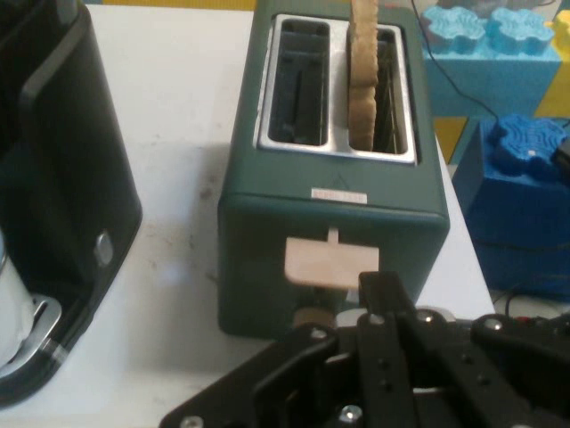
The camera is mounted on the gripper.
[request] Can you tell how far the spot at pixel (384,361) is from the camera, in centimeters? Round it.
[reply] About 12 centimeters
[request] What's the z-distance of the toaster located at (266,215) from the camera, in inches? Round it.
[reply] About 11 inches
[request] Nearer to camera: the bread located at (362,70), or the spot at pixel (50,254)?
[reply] The bread located at (362,70)
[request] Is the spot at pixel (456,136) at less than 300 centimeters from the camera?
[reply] Yes
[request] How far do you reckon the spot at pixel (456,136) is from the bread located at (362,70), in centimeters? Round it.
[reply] About 100 centimeters
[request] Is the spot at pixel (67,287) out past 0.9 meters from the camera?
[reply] No
